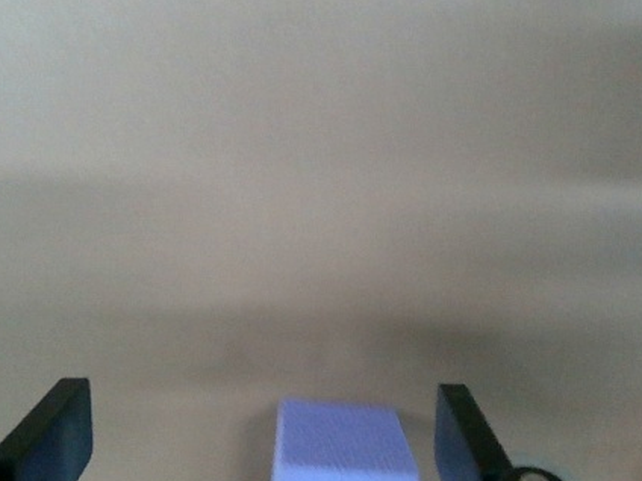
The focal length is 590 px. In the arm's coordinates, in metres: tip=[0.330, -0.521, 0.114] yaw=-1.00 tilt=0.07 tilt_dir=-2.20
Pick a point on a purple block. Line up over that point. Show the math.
Purple block: pixel (342, 477)
Going straight down, the gripper lands at: (273, 279)
Gap right in the image ≈ 0.027 m
Gap up in the image ≈ -0.066 m
Image right, in the arm's axes = (cos(yaw), sin(yaw)) = (cos(-1.00), sin(-1.00)) = (0.540, -0.841)
Image up, in the arm's axes = (-sin(yaw), cos(yaw)) = (0.841, 0.540)
Move = gap right × image right + gap up × image up = 0.027 × (0.540, -0.841) + (-0.066) × (0.841, 0.540) = (-0.041, -0.058) m
Goal = tip + move = (0.330, -0.521) + (-0.041, -0.058) = (0.289, -0.579) m
Distance to move = √((-0.041)² + (-0.058)²) = 0.071 m
Lined up before the move (within 0.02 m)? 0.071 ≥ 0.02, so no
